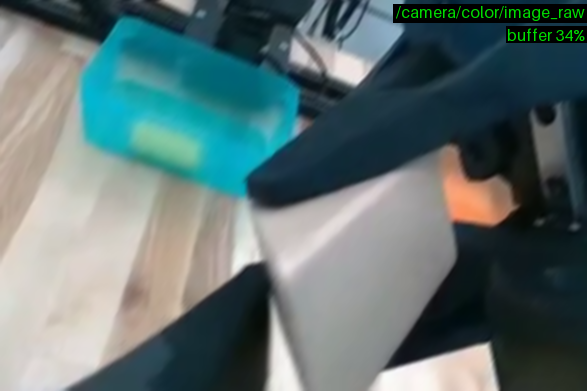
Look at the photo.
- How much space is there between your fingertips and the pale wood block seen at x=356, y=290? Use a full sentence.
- The straight-line distance between the gripper tips and the pale wood block seen at x=356, y=290 is 1.2 cm.
